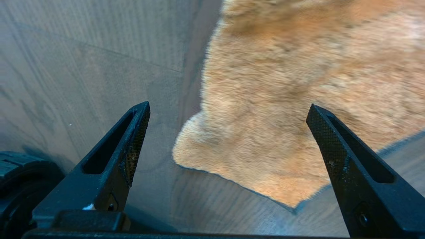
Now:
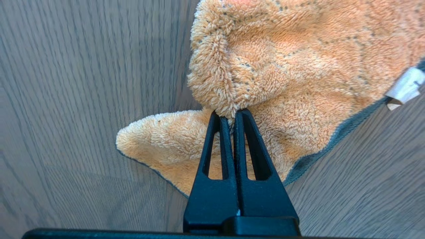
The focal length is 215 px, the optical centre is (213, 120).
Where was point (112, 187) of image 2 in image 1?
[104, 89]
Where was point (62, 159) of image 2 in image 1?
[34, 38]
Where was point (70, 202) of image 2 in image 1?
[60, 107]
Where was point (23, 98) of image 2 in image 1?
out of view
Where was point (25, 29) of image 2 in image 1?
out of view
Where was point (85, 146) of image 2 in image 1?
[57, 14]
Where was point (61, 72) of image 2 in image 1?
out of view
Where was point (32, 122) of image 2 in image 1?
out of view
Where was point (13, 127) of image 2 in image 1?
out of view
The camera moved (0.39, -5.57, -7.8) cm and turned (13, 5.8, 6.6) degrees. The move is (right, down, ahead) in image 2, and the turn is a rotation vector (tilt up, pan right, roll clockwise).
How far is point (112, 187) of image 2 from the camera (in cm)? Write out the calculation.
Same point in image 1: (104, 89)
Lens distortion: small
With the camera's turn undone = (104, 89) rotated by (-13, -5.8, -6.6) degrees = (75, 152)
Disparity in x = 75 - 112 = -37 px
Pixels from centre = 75 - 213 = -138 px
Depth = (focal length × move right - pixels from centre × move ahead) / disparity = (215 × 0.39 - (-138) × (-7.8)) / (-37) = (83.85 - 1076.4) / (-37) = -992.55 / (-37) = 26.8 cm
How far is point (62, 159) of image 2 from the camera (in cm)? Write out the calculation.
Same point in image 1: (34, 38)
Lens distortion: small
With the camera's turn undone = (34, 38) rotated by (-13, -5.8, -6.6) degrees = (-2, 108)
Disparity in x = -2 - 62 = -64 px
Pixels from centre = -2 - 213 = -215 px
Depth = (focal length × move right - pixels from centre × move ahead) / disparity = (215 × 0.39 - (-215) × (-7.8)) / (-64) = (83.85 - 1677) / (-64) = -1593.15 / (-64) = 24.9 cm
